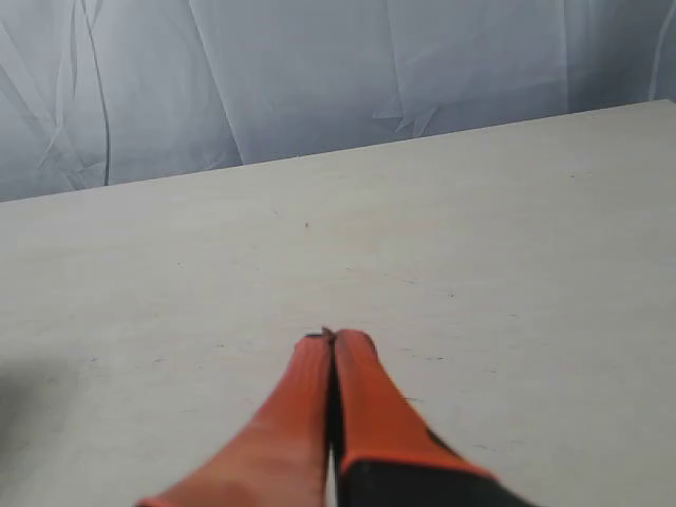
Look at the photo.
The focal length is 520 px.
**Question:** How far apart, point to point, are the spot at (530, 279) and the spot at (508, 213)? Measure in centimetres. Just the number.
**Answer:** 9.5

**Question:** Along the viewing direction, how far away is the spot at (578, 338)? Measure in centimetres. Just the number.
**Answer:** 34.4

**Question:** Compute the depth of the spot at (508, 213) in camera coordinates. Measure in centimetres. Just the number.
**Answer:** 47.8

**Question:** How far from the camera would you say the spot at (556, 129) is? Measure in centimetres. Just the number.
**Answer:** 60.4

